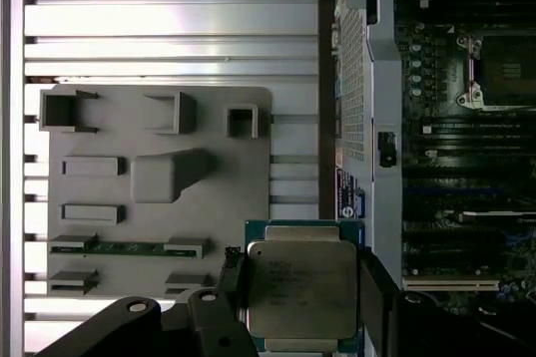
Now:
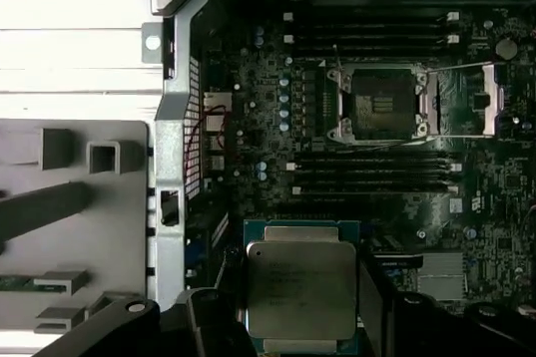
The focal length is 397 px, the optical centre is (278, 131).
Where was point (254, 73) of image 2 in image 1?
hidden
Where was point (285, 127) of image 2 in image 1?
[418, 92]
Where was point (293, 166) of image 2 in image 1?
[430, 129]
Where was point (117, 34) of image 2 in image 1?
[239, 1]
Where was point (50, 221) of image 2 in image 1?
[191, 183]
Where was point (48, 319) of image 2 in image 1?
[174, 284]
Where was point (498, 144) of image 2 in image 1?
out of view
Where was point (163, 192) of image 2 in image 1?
[380, 134]
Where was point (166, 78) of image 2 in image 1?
[368, 23]
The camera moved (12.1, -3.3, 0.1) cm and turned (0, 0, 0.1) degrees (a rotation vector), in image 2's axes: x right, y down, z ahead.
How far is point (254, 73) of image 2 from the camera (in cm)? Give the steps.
Match in image 1: hidden, so can't triangulate
Depth by eye ~ 36.7 cm
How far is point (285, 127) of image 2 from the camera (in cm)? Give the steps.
Match in image 1: (418, 92)
Lens distortion: small
With the camera's turn undone = (418, 92) rotated by (0, 0, -0.1) degrees = (418, 92)
Shift in x = 418 - 285 = 133 px
Pixels from centre = 418 - 278 = 140 px
Depth = (focal length * move right - pixels from centre * move ahead) / shift = (397 * 12.1 - 140 * 0.1) / 133 = (4803.7 - 14) / 133 = 4789.7 / 133 = 36.0 cm
